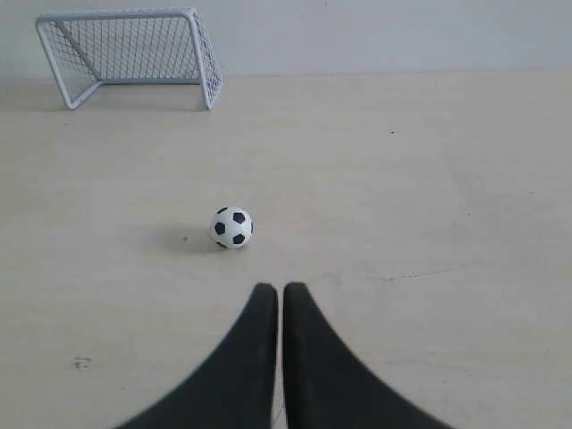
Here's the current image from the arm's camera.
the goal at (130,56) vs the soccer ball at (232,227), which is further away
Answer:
the goal
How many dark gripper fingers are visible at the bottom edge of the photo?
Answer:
Two dark gripper fingers are visible.
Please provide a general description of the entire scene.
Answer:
A black and white soccer ball rests on a light, slightly marked surface, with a small white-framed goal with netting behind it at the upper left. Two dark, pointed gripper fingers extend into view from the bottom edge. The remainder of the surface is largely empty, and a pale wall or panel is visible along the top.
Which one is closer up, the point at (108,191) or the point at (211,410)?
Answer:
the point at (211,410)
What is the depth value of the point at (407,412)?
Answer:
64 millimetres
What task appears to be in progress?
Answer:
Moving the ball into the goal.
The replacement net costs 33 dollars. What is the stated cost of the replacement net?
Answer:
The replacement net costs 33 dollars.
